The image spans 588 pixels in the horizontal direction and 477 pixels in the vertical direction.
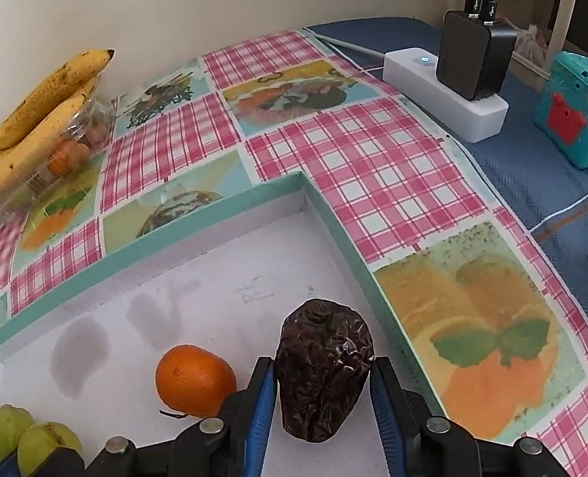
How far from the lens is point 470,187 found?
0.182m

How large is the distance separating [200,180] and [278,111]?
0.086 m

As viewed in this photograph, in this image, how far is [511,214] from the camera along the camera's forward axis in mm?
169

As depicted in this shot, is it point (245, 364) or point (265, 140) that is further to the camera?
point (265, 140)

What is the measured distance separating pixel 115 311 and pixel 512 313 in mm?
231

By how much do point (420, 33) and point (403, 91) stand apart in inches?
7.97

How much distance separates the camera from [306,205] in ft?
0.589

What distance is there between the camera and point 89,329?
0.168 metres

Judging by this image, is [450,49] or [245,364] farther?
[450,49]

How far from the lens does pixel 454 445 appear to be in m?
0.057

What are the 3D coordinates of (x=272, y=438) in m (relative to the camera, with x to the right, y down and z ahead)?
(-0.011, 0.088, 0.121)

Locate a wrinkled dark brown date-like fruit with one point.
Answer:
(324, 375)

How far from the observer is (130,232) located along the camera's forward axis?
20.0 cm

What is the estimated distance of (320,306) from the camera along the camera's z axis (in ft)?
0.369

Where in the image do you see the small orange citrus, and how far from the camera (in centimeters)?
[195, 381], 11.0 centimeters

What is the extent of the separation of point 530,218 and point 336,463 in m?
0.185

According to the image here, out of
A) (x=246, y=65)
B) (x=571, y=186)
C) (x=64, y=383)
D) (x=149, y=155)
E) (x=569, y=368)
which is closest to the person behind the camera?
(x=569, y=368)

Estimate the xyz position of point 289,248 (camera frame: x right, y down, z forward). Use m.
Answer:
(-0.003, 0.005, 0.175)

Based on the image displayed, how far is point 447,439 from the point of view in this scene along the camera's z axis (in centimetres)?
6.0
